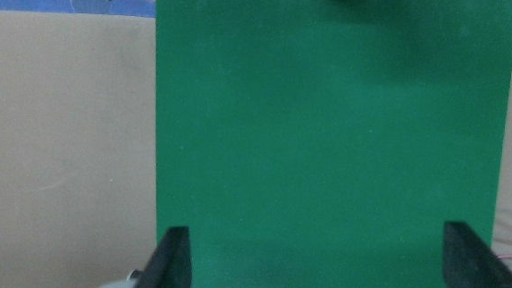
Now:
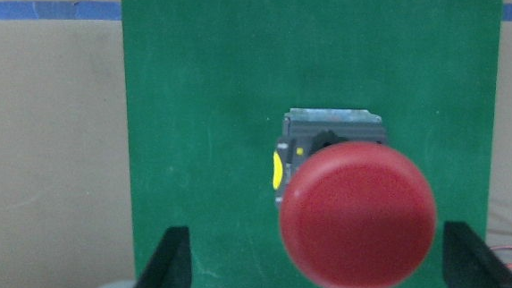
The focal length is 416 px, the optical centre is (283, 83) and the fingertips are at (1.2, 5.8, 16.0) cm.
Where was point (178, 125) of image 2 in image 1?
[203, 117]
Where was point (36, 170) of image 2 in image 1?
[63, 155]
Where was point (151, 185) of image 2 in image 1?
[175, 173]
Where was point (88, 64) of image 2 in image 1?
[117, 58]
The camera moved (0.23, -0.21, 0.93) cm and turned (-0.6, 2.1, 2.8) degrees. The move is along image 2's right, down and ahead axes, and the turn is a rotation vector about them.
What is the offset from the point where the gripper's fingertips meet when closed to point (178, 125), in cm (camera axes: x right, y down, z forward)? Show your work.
Same point in image 1: (203, 117)
Lens distortion: small
With the camera's turn undone = (203, 117) rotated by (0.6, -2.1, -2.8) degrees = (189, 117)
Disparity in x = 189 - 178 = 11 px
Pixels from centre = 189 - 283 = -94 px
Depth = (focal length * move right - pixels from centre * move ahead) / disparity = (416 * 0.23 - (-94) * 0.93) / 11 = (95.68 - (-87.42)) / 11 = 183.1 / 11 = 16.6 cm
Right of the camera = (x - centre x) * depth / focal length = (178 - 283) * 16.6 / 416 = -4.2 cm
Down from the camera = (y - centre y) * depth / focal length = (125 - 83) * 16.6 / 416 = 1.7 cm
From the fingertips = (right, down, depth) - fingertips = (-4.2, 1.7, 16.6) - (1.2, 5.8, 16.0) = (-5.4, -4.1, 0.6) cm
Is that point where the fingertips would close? no
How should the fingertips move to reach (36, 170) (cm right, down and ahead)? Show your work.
Same point in image 1: (63, 155)
Lens distortion: small, but the shift is too small to rely on once the turn is undone
Depth by eye ≈ 24.2 cm
Right of the camera = (x - centre x) * depth / focal length = (36 - 283) * 24.2 / 416 = -14.4 cm
Down from the camera = (y - centre y) * depth / focal length = (170 - 83) * 24.2 / 416 = 5.1 cm
From the fingertips = (right, down, depth) - fingertips = (-14.4, 5.1, 24.2) - (1.2, 5.8, 16.0) = (-15.6, -0.7, 8.2) cm
Is that point where the fingertips would close? no
